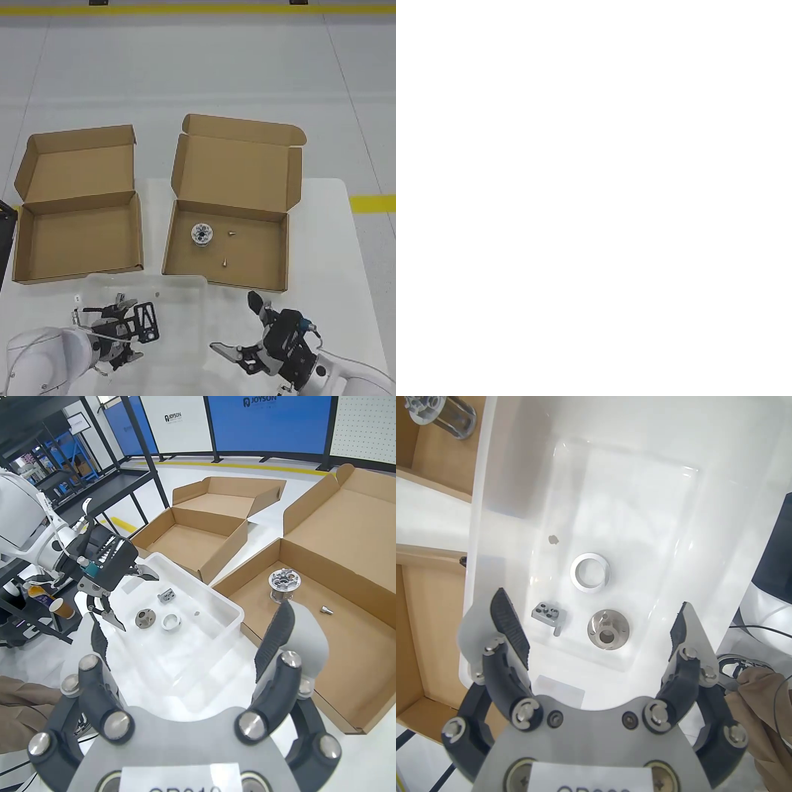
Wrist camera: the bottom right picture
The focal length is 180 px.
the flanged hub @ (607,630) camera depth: 227 mm
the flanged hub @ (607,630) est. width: 56 mm
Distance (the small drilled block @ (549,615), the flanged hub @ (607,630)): 79 mm
